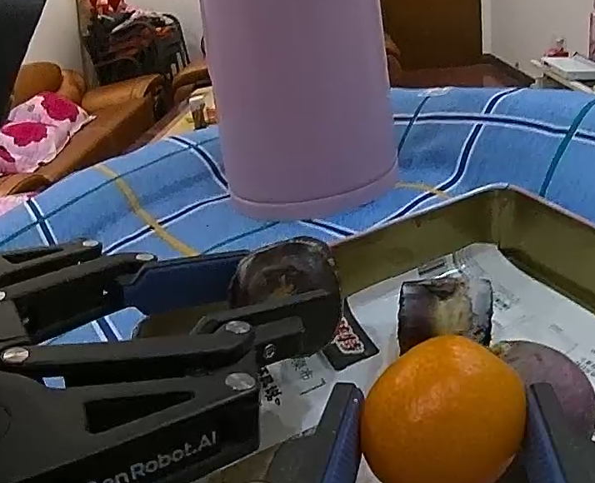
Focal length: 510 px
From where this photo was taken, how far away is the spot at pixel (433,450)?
About 9.5 cm
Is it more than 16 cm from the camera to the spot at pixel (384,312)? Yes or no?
Yes
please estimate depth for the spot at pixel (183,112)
About 209.5 cm
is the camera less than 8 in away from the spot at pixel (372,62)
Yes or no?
No
